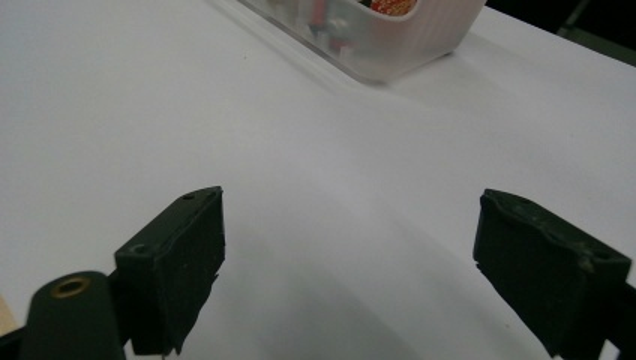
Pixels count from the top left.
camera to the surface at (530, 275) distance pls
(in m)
0.074

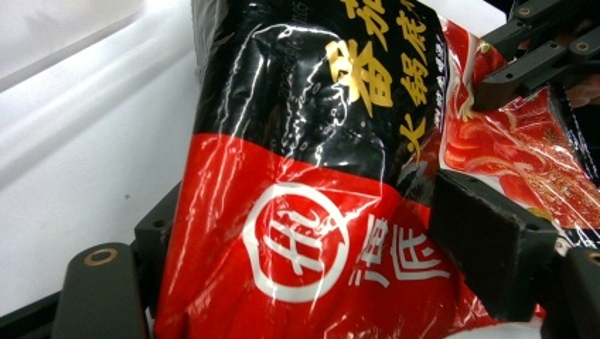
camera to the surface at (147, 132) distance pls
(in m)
0.116

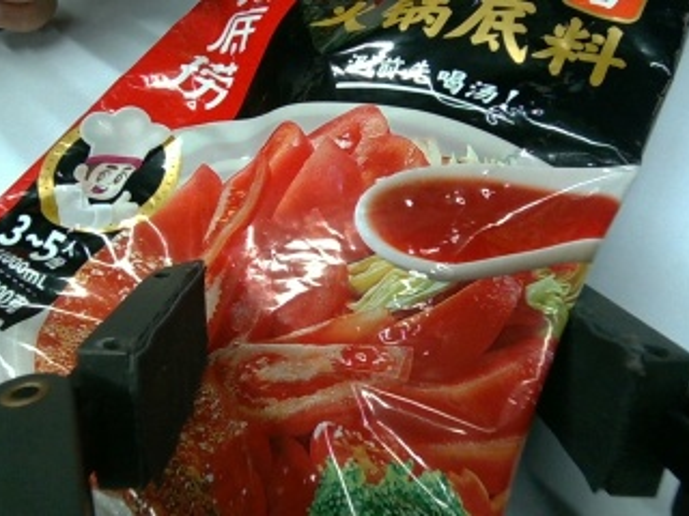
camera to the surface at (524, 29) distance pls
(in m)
0.105

